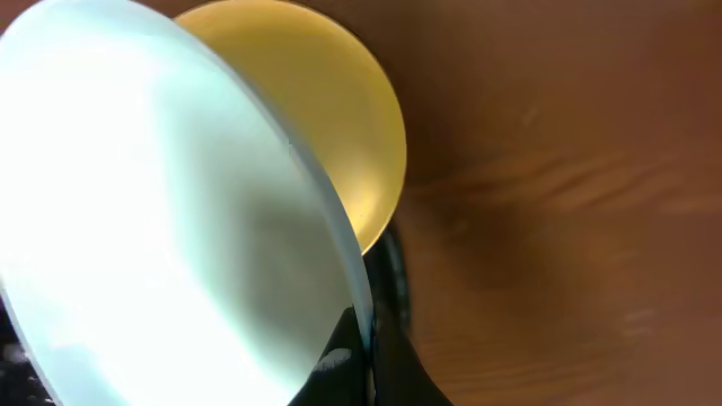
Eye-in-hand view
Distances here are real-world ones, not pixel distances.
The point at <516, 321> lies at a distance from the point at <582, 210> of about 0.112 meters.
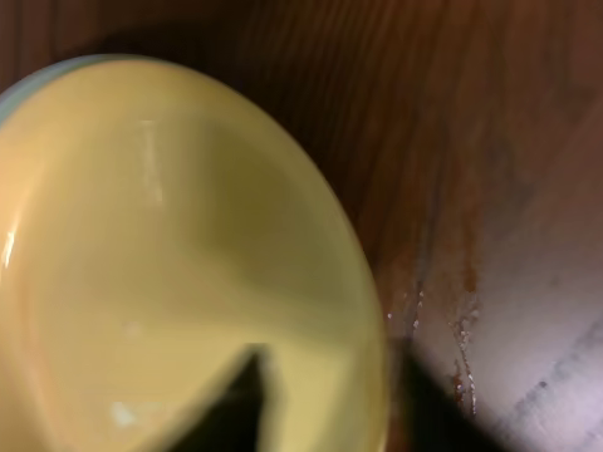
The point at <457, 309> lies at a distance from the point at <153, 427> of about 0.128 meters.
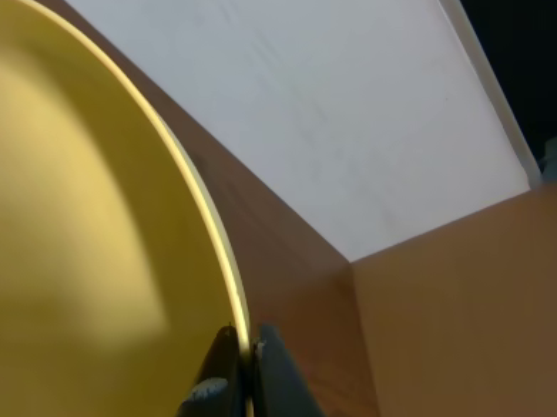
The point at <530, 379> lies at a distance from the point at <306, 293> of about 0.326 meters.
